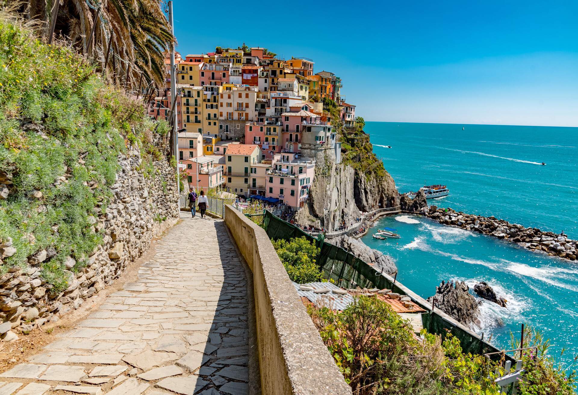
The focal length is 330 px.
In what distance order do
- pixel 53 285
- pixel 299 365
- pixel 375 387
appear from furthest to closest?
1. pixel 53 285
2. pixel 375 387
3. pixel 299 365

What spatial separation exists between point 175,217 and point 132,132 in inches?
241

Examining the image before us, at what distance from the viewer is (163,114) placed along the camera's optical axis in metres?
25.7

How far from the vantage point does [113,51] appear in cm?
1316

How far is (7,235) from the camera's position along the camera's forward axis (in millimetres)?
3752

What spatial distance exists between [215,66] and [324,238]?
6973 centimetres

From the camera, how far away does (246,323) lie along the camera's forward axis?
16.7ft

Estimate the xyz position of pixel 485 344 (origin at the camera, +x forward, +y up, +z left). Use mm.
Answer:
(7547, -3415, -4552)

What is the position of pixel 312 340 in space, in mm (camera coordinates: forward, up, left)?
(2674, -1170, -194)

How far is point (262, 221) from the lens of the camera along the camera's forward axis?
16734 mm

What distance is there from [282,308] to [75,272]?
3.79 metres

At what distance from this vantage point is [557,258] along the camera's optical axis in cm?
4447

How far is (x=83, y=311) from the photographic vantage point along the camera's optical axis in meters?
5.08

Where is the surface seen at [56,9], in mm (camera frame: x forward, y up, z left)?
(7398, 4277, 5283)

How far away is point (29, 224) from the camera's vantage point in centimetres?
422

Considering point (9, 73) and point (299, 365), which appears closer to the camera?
point (299, 365)

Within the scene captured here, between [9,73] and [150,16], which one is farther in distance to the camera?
[150,16]

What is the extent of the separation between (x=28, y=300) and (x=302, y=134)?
202 feet

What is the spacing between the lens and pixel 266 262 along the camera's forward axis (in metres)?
4.62

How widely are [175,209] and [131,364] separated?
1139 cm

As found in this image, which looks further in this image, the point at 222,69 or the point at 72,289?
the point at 222,69

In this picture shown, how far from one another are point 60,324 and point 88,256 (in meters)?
1.26

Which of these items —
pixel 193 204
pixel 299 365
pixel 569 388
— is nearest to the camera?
pixel 299 365
